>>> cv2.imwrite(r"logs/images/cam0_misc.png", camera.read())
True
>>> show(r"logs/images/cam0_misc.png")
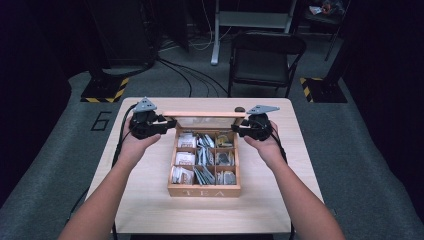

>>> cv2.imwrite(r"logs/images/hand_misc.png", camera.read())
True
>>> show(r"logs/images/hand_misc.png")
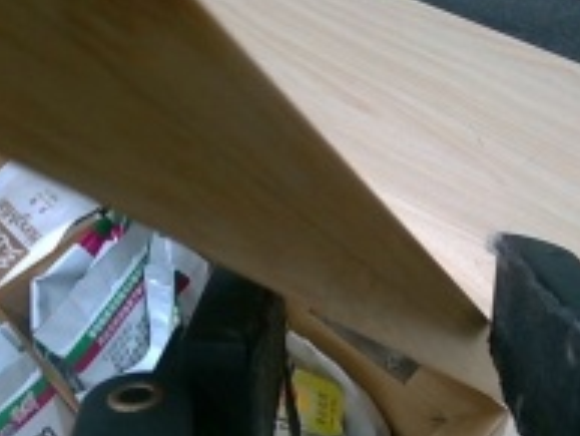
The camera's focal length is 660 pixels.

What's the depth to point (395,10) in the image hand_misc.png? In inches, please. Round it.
I'd say 18 inches.
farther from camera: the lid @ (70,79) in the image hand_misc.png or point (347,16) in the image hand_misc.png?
point (347,16) in the image hand_misc.png
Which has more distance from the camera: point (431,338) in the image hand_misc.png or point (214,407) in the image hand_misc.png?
Point (431,338) in the image hand_misc.png is farther.
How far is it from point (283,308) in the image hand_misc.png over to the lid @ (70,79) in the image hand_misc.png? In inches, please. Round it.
Roughly 2 inches.
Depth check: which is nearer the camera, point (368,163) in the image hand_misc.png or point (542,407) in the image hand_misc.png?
Point (542,407) in the image hand_misc.png is closest.
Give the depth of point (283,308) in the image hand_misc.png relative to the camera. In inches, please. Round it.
Depth: 4 inches.
